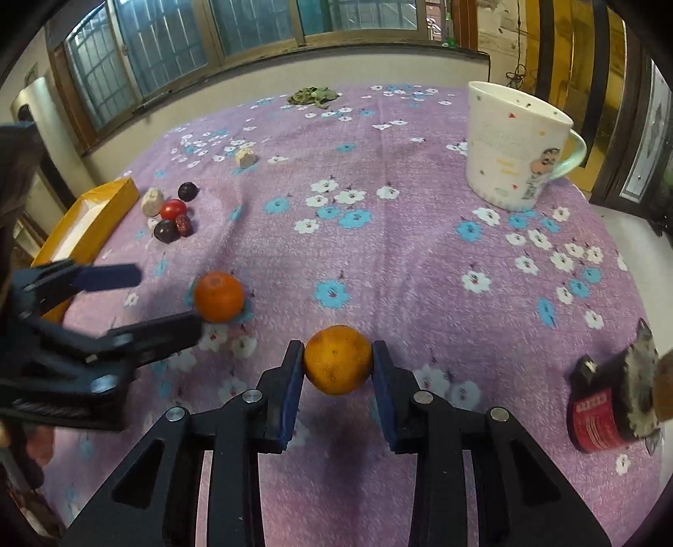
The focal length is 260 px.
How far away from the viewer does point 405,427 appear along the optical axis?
0.065 m

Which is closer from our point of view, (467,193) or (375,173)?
(467,193)

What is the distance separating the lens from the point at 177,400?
0.132 m

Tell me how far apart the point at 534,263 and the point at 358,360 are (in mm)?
161

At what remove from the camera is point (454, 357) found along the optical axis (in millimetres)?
129

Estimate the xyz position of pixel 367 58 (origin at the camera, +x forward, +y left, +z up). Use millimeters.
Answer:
(849, -151, 1012)

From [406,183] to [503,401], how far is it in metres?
0.201

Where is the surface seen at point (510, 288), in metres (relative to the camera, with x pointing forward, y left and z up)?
(0.147, -0.120, -0.006)

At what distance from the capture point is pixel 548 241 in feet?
0.542

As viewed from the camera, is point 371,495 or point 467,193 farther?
point 467,193

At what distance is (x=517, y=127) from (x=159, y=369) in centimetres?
31.3

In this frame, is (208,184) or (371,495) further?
(208,184)

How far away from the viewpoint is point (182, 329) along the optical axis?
4.06 inches

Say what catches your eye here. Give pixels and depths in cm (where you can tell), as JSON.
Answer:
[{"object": "purple floral cloth", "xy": [421, 261], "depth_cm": 17.2}, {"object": "white mug", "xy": [515, 151], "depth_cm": 14.5}, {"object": "yellow-edged tray", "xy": [91, 219]}]

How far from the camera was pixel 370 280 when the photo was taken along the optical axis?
16.9cm

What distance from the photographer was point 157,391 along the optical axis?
13.6 cm

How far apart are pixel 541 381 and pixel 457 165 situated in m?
0.230

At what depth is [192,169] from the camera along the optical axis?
0.334 metres
